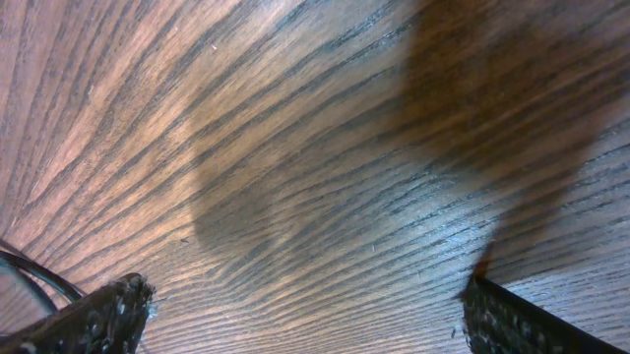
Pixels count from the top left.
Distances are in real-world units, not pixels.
### Quick check: how far is the spot at pixel (218,167) from the spot at pixel (392,81)?
2.3 in

### Estimate how far from the lens the spot at pixel (239,220) is.
4.3 in

### Can you measure the spot at pixel (302,107) to the spot at pixel (426,329)?
3.4 in

### For the spot at pixel (302,107) and the spot at pixel (426,329), which is farther from the camera?
the spot at pixel (426,329)

